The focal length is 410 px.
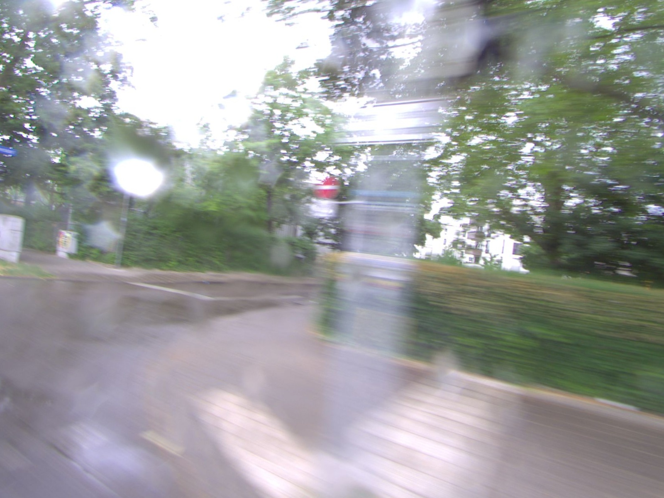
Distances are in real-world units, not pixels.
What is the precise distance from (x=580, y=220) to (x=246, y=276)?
15698mm

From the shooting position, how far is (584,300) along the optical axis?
5318mm

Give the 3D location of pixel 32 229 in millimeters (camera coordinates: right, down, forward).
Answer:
(-13713, -844, 18654)

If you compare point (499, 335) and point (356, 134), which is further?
point (499, 335)

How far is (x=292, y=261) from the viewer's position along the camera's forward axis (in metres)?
24.0

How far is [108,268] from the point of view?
15215 mm

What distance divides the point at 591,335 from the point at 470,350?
1.52 metres

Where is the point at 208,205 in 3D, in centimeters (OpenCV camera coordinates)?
(-532, -182, 1771)

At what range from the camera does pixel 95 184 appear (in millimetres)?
15054

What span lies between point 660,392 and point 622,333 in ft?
2.43

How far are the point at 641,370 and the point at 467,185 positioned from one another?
44.5ft

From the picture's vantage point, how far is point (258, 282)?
62.4ft

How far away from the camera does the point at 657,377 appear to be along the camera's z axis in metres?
4.89

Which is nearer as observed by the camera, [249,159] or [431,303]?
[431,303]

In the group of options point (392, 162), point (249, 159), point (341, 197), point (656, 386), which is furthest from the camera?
point (341, 197)

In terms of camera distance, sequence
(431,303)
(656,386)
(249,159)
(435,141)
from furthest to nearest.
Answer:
1. (249,159)
2. (431,303)
3. (656,386)
4. (435,141)

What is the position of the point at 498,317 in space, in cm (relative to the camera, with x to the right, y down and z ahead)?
(237, 94, 583)

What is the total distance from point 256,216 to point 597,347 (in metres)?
19.7

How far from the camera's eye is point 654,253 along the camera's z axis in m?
15.2

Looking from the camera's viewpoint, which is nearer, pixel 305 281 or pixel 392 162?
pixel 392 162

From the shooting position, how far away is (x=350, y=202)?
27180mm

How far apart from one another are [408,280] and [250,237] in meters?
15.4

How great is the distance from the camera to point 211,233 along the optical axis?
738 inches
